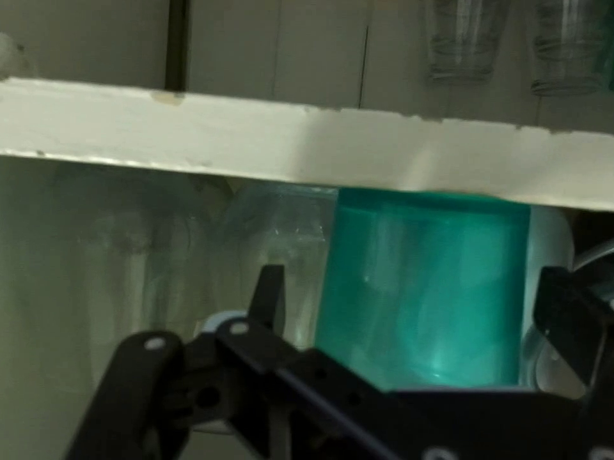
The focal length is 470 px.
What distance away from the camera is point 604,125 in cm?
41.2

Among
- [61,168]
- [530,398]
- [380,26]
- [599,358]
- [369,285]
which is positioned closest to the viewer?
[530,398]

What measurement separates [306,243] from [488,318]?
99 millimetres

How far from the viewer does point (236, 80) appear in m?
0.433

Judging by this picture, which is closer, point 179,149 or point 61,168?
point 179,149

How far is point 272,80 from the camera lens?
431 mm

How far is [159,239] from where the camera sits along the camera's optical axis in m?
0.247

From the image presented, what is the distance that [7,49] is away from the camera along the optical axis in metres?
0.140

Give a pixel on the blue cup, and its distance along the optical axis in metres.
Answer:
(424, 287), 0.143 metres

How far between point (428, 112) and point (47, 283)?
332mm

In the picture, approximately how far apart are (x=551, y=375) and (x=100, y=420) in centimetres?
18.4

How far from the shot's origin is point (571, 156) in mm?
130

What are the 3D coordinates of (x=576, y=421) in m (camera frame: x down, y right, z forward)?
(0.031, 0.044, 0.076)

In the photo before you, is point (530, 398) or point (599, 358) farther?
point (599, 358)

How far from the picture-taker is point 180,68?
1.412ft

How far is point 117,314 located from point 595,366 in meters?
0.211

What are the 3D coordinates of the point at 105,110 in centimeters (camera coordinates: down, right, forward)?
(-3.3, -5.5, 13.1)

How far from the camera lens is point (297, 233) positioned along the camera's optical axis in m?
0.222
